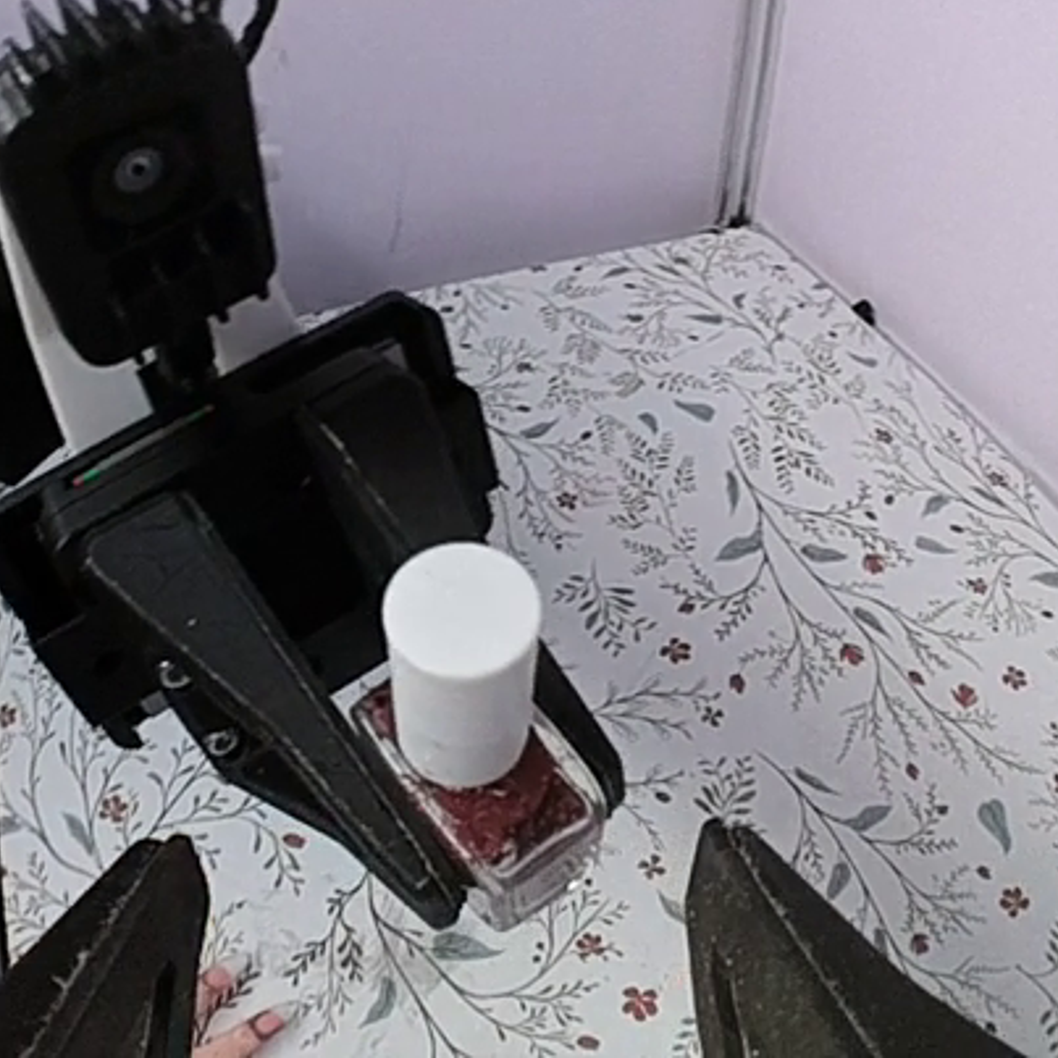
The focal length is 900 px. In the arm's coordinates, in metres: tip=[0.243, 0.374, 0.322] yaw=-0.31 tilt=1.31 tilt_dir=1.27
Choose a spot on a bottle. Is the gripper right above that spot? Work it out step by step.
Bottle: pixel (481, 757)
Spot straight below the gripper: (444, 923)
Error right in the image ≈ 0.006 m
Error up in the image ≈ 0.012 m
Image right, in the arm's axes = (cos(yaw), sin(yaw)) = (cos(-0.31), sin(-0.31)) = (0.952, -0.305)
Image up, in the arm's axes = (-sin(yaw), cos(yaw)) = (0.305, 0.952)
Move = error right × image right + error up × image up = 0.006 × (0.952, -0.305) + 0.012 × (0.305, 0.952) = (0.009, 0.010) m
New position = tip + move = (0.243, 0.374) + (0.009, 0.010) = (0.252, 0.384) m
Distance to move = √(0.009² + 0.010²) = 0.013 m
Lined up (within 0.02 m)? 0.013 < 0.02, so yes
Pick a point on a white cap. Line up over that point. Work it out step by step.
White cap: pixel (463, 605)
Spot straight below the gripper: (444, 923)
Error right in the image ≈ 0.004 m
Error up in the image ≈ 0.017 m
Image right, in the arm's axes = (cos(yaw), sin(yaw)) = (cos(-0.31), sin(-0.31)) = (0.952, -0.305)
Image up, in the arm's axes = (-sin(yaw), cos(yaw)) = (0.305, 0.952)
Move = error right × image right + error up × image up = 0.004 × (0.952, -0.305) + 0.017 × (0.305, 0.952) = (0.009, 0.015) m
New position = tip + move = (0.243, 0.374) + (0.009, 0.015) = (0.252, 0.389) m
Distance to move = √(0.009² + 0.015²) = 0.017 m
Lined up to begin with (within 0.02 m)? 0.017 < 0.02, so yes
